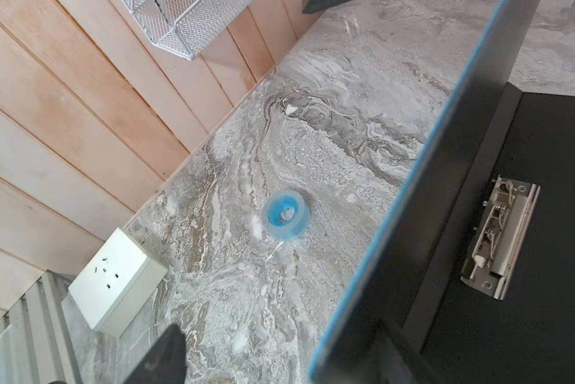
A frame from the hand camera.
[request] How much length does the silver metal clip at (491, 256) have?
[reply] 9.8 cm
